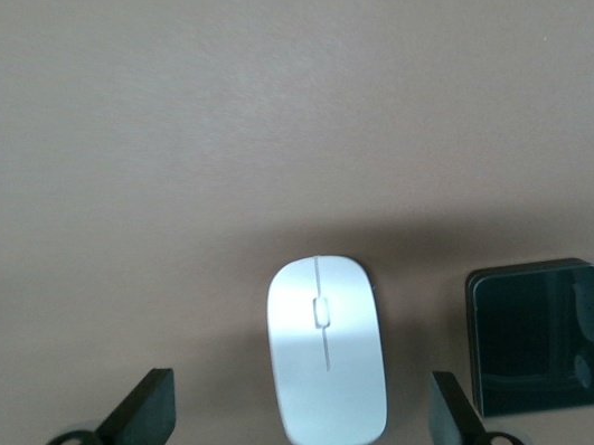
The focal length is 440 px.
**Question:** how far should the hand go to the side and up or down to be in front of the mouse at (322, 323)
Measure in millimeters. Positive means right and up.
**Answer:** (6, 0)

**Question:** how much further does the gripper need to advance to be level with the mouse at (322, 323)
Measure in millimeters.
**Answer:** 66

